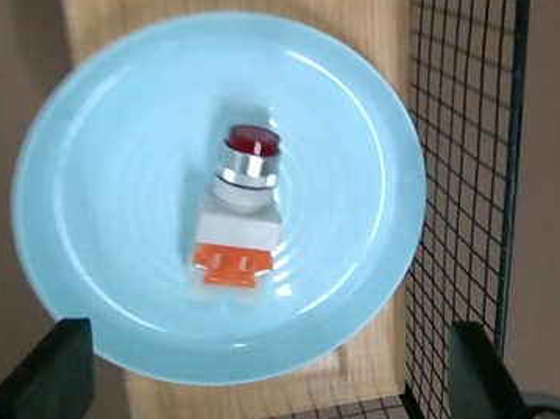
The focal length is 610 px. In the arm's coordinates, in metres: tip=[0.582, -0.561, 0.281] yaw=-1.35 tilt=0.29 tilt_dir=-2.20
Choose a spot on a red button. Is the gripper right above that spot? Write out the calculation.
Red button: at (250, 139)
Where the gripper would land: (238, 203)
Offset right in the image ~ 0.007 m
Offset up in the image ~ 0.026 m
Image right, in the arm's axes = (cos(yaw), sin(yaw)) = (cos(-1.35), sin(-1.35)) = (0.219, -0.976)
Image up, in the arm's axes = (-sin(yaw), cos(yaw)) = (0.976, 0.219)
Move = offset right * image right + offset up * image up = 0.007 * (0.219, -0.976) + 0.026 * (0.976, 0.219) = (0.027, -0.001) m
Target = tip + move = (0.582, -0.561) + (0.027, -0.001) = (0.609, -0.562) m
Length of the move = sqrt(0.027**2 + (-0.001)**2) = 0.027 m
Lined up (within 0.02 m)? 0.027 >= 0.02, so no
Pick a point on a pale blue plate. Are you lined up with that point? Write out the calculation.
Pale blue plate: at (114, 167)
Where the gripper would land: (238, 203)
Offset right in the image ~ -0.053 m
Offset up in the image ~ 0.010 m
Image right, in the arm's axes = (cos(yaw), sin(yaw)) = (cos(-1.35), sin(-1.35)) = (0.219, -0.976)
Image up, in the arm's axes = (-sin(yaw), cos(yaw)) = (0.976, 0.219)
Move = offset right * image right + offset up * image up = -0.053 * (0.219, -0.976) + 0.010 * (0.976, 0.219) = (-0.002, 0.054) m
Target = tip + move = (0.582, -0.561) + (-0.002, 0.054) = (0.580, -0.507) m
Length of the move = sqrt((-0.002)**2 + 0.054**2) = 0.054 m
Lined up (within 0.02 m)? 0.054 >= 0.02, so no
